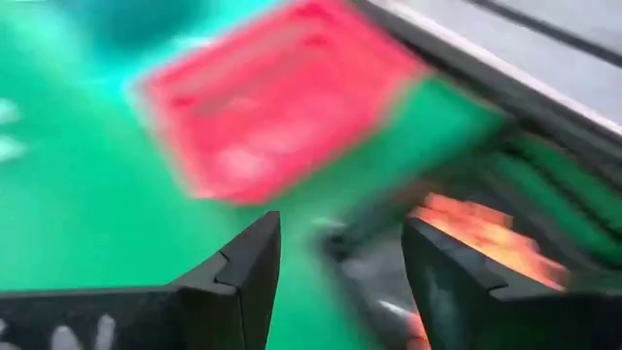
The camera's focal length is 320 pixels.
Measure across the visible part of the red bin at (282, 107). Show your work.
True span ~ 15.5 cm
Opposite edges: (178, 153), (391, 40)
Span in pixels = sqrt((391 - 178)**2 + (153 - 40)**2) = 241 px
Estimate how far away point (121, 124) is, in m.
0.278
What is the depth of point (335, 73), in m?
0.269
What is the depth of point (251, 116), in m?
0.259
